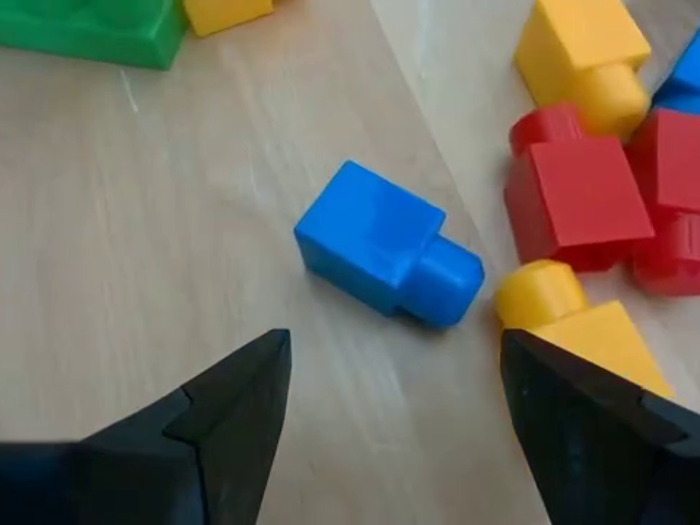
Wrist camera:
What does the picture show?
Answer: A robot or hand-held gripper's dark fingers are open near a blue toy block, with other colourful blocks around it.
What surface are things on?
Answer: A light, wood-look surface
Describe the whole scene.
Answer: A blue toy block lies on its side between and beyond two dark gripper fingers. Yellow and red blocks, along with part of another blue one, are grouped on the right. Parts of a green block and a yellow block show at the top left.
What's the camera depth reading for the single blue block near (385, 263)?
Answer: About 5.6 inches
